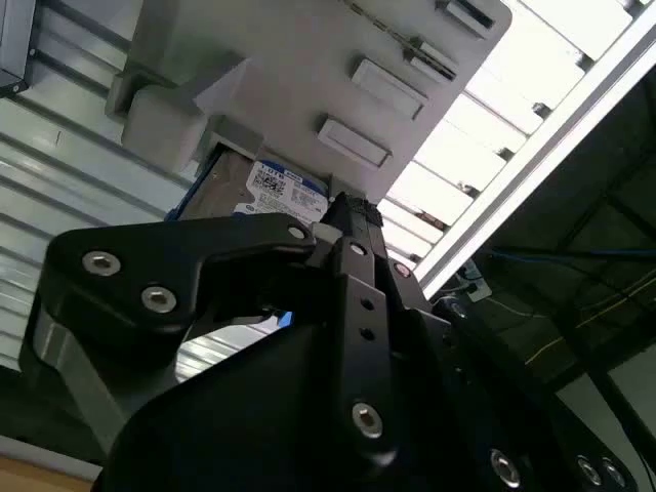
Which is closer to where the photo was taken from, the surface at 127,221 or the surface at 486,272? Tell me briefly. -> Should be the surface at 127,221.
So how far away from us is the surface at 23,19 in this picture? Tell me briefly. -> About 0.268 m from the camera.
Distance from camera to the surface at 182,236: does it exceed 0.05 m? Write 1 for yes and 0 for no. -> 1
As seen in the photo, which lies farther from the camera: the surface at 417,302 or the surface at 368,135? Tell me briefly. -> It's the surface at 368,135.
What's the range from the camera to the surface at 295,40? Tell me briefly. -> 0.274 m.
Can you measure the surface at 127,221 to the surface at 486,272? Tell me briefly. -> Roughly 1.222 m in a straight line.
